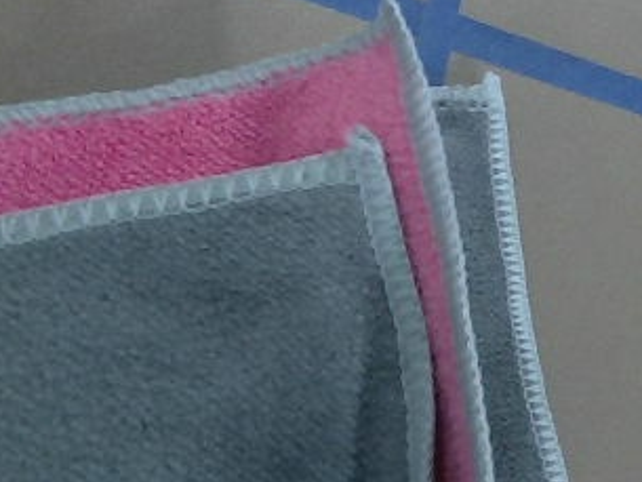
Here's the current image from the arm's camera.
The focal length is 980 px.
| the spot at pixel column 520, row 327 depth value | 22.5 cm |
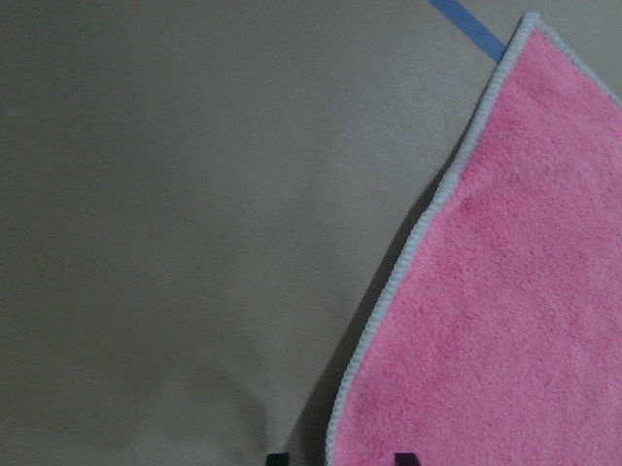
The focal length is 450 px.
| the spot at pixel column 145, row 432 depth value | 15.6 cm |
